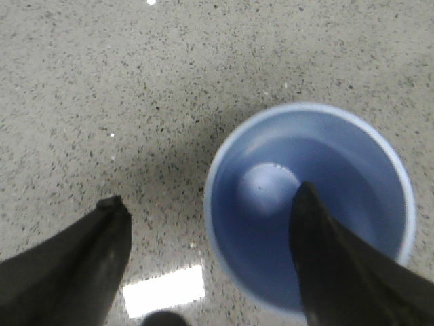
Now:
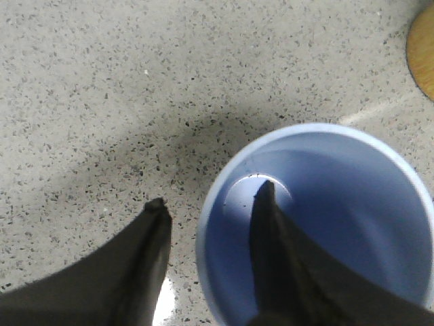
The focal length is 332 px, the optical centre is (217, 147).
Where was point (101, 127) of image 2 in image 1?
[388, 39]
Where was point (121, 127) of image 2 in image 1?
[404, 44]
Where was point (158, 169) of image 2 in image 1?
[428, 86]
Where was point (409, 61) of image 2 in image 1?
out of view
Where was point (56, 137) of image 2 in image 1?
[350, 38]
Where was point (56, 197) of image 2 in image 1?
[340, 84]
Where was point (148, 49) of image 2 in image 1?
out of view
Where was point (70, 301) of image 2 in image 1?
on the gripper
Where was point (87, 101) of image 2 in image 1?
[381, 16]
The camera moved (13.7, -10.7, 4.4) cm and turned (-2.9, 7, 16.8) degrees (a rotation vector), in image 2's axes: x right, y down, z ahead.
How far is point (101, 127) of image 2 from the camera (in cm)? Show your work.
Match in image 1: (388, 39)
Lens distortion: small
Corrected for the turn = (388, 39) rotated by (2.9, -7, -16.8) degrees = (304, -12)
Shift in x = 304 - 101 = 203 px
Pixels from centre = 304 - 217 = 87 px
Depth = (focal length × move right - pixels from centre × move ahead) / shift = (332 × 13.7 - 87 × 4.4) / 203 = (4548.4 - 382.8) / 203 = 4165.6 / 203 = 20.5 cm
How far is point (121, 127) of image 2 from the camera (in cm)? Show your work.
Match in image 1: (404, 44)
Lens distortion: small
Corrected for the turn = (404, 44) rotated by (2.9, -7, -16.8) degrees = (319, -11)
Shift in x = 319 - 121 = 198 px
Pixels from centre = 319 - 217 = 102 px
Depth = (focal length × move right - pixels from centre × move ahead) / shift = (332 × 13.7 - 102 × 4.4) / 198 = (4548.4 - 448.8) / 198 = 4099.6 / 198 = 20.7 cm
